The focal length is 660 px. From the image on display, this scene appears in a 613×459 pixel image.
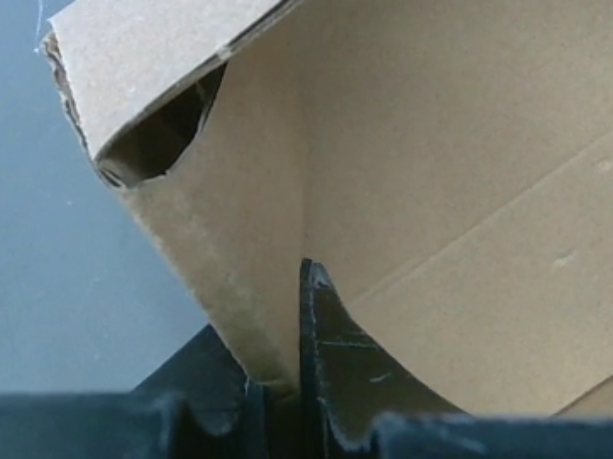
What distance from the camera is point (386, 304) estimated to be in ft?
0.572

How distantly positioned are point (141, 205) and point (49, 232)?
0.843ft

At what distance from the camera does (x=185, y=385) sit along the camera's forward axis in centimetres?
8.3

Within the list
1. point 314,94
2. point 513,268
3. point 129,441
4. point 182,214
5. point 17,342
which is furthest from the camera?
point 17,342

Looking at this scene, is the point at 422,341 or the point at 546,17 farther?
the point at 422,341

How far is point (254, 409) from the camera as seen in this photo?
0.073 m

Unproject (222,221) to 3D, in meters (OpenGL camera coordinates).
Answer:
(-0.010, 0.001, -0.082)

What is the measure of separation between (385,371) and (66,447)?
60 millimetres

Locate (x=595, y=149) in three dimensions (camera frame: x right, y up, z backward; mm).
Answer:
(73, 20, -169)

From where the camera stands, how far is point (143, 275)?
0.282 m

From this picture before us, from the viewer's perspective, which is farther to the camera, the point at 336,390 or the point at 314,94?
the point at 314,94

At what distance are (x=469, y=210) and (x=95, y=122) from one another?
0.380ft

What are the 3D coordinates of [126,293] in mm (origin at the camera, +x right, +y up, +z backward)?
(-77, -27, -282)

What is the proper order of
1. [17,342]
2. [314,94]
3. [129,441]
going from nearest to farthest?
[129,441]
[314,94]
[17,342]

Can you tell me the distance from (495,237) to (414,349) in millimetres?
37

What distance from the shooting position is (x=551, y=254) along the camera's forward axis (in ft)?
0.584

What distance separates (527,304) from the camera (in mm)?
183

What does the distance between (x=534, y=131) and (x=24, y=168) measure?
255 mm

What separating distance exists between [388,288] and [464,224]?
2.5 cm

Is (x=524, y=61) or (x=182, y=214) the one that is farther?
(x=524, y=61)

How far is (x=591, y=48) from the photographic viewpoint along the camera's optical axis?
162 millimetres

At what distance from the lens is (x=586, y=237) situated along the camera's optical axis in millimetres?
178

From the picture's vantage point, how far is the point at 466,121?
162mm
